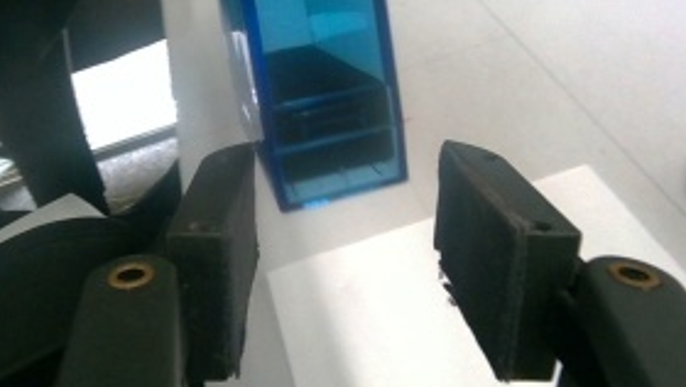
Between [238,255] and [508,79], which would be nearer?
[238,255]

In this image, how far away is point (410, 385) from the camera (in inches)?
7.72

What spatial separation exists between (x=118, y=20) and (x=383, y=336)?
1222 millimetres

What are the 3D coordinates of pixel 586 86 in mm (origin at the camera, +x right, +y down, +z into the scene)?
(121, -53, 271)

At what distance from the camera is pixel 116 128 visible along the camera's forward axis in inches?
48.86

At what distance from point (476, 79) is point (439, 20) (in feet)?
0.191

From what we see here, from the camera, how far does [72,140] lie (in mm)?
415

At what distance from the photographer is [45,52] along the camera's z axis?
0.351m

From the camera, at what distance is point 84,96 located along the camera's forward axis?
4.360 feet

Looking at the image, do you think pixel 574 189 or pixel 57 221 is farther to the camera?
pixel 57 221

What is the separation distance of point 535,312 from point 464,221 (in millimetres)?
19

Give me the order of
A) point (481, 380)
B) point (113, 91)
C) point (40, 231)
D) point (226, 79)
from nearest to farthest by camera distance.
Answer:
point (481, 380) < point (40, 231) < point (226, 79) < point (113, 91)

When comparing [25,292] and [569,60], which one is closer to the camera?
[25,292]

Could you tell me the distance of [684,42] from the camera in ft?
0.918

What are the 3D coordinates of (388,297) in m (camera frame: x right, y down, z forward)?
(0.017, 0.041, 0.217)

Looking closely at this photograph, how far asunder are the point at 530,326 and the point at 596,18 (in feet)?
0.903

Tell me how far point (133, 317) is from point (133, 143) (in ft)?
4.078

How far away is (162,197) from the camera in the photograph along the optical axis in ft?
1.148

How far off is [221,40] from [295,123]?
0.257 meters

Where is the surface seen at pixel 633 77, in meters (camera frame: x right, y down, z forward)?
(0.143, -0.058, 0.270)

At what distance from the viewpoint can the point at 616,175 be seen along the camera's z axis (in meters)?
0.237

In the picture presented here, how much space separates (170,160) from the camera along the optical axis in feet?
3.813

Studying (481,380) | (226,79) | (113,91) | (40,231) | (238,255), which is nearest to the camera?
(238,255)
